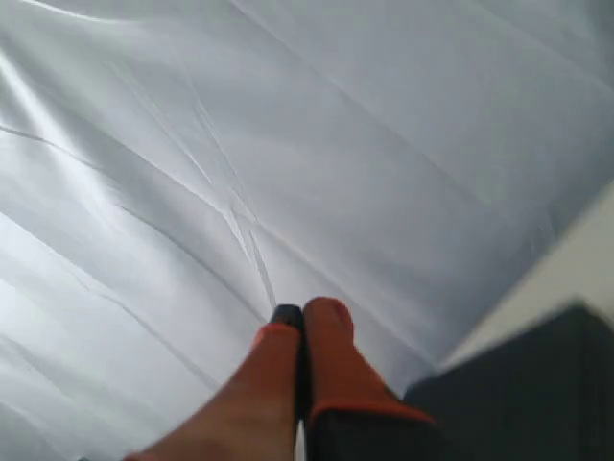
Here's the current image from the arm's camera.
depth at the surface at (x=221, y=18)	26.3 inches.
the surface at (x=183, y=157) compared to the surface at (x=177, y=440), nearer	The surface at (x=177, y=440).
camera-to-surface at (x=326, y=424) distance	2.7 inches.
